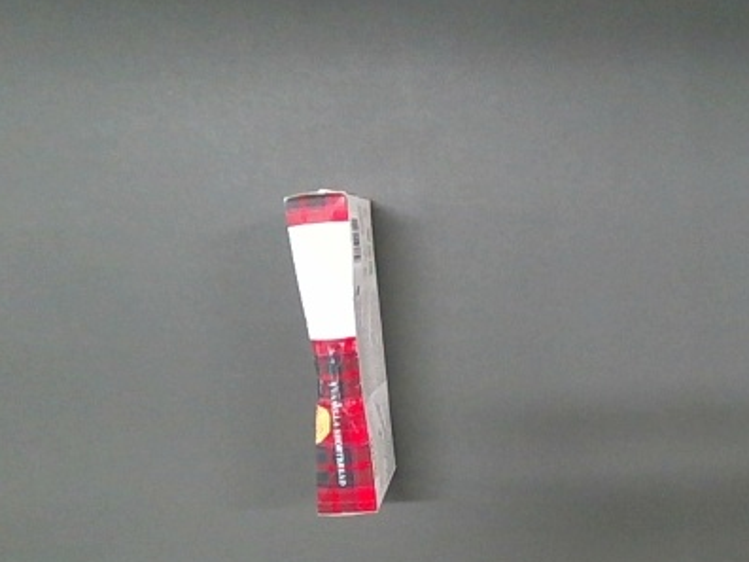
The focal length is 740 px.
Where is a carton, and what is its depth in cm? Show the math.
Pixel: (341, 354)
Edges: (325, 189), (361, 513)
Span in pixels = √((361 - 325)² + (513 - 189)²) = 326 px
True span ≈ 21.9 cm
Depth = focal length × true span / span in pixels = 740 × 21.9 / 326 = 49.7 cm
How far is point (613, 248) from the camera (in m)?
0.524
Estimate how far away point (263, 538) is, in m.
0.563
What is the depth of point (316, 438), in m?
0.560
